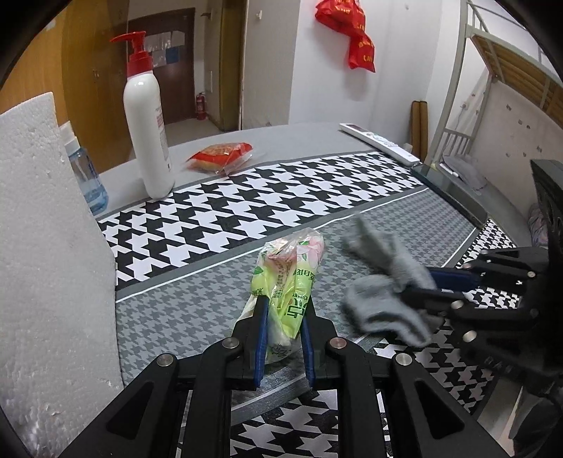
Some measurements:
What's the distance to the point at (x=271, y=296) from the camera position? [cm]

Roughly 10.9 centimetres.

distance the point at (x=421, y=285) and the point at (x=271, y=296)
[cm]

The distance is about 11.2 centimetres.

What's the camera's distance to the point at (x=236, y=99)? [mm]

Estimated at 2141 millimetres.

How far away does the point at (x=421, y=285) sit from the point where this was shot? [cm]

Roughly 13.6 centimetres.

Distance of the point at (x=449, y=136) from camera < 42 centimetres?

no

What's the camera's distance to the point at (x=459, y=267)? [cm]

About 18.2 centimetres from the camera.

